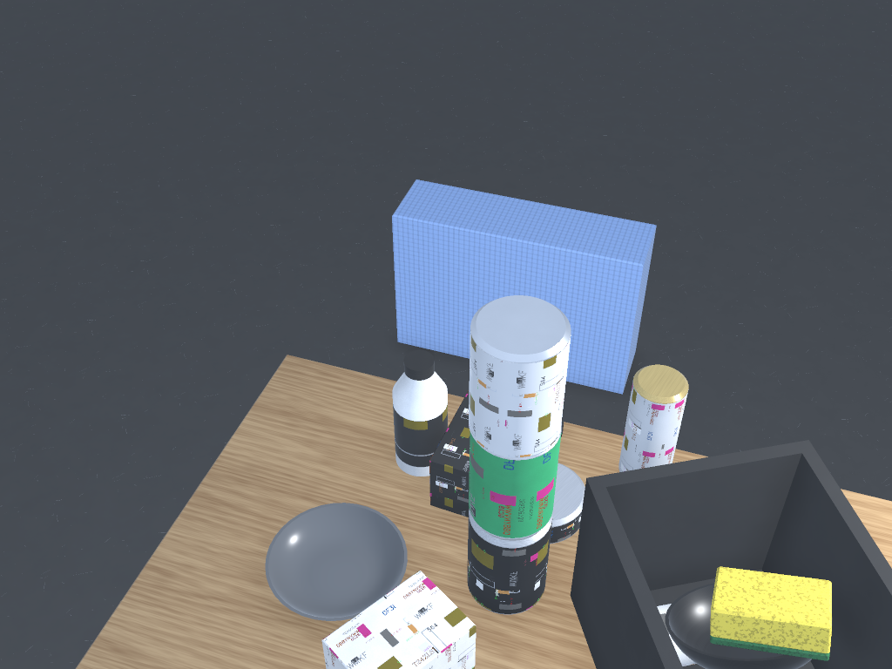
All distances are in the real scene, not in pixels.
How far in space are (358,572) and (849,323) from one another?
207.6 cm

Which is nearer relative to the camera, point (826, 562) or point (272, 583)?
point (826, 562)

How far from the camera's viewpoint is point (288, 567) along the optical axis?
0.971 meters

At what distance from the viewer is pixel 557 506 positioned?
992 millimetres

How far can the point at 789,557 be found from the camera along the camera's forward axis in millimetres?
915

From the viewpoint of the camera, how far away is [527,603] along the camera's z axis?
93.3 cm

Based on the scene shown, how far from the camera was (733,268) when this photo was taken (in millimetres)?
2858

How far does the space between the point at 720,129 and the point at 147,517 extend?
89.05 inches

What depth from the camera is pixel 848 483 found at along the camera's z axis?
2.278 m

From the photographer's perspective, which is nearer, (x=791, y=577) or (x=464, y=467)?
(x=791, y=577)

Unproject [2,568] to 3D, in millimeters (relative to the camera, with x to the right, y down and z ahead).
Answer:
(-922, 486, 2115)

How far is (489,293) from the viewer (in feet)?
7.930

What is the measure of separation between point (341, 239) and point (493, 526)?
2.173m

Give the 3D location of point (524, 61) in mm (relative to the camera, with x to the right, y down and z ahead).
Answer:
(293, -1016, 3788)

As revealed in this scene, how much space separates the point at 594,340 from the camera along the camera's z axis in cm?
240.3

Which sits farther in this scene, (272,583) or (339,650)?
(272,583)

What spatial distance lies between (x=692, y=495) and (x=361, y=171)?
8.201 ft
